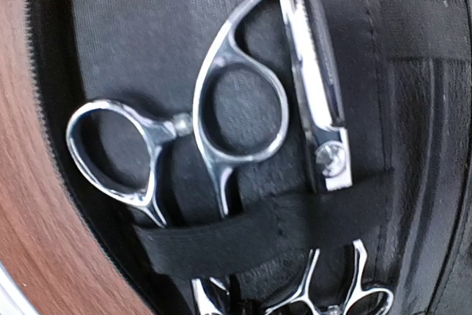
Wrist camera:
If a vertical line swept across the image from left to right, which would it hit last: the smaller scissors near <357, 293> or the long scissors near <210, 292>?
the smaller scissors

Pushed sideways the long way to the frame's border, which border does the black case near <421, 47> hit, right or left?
left

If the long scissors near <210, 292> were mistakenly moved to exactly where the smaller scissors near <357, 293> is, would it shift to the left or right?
right

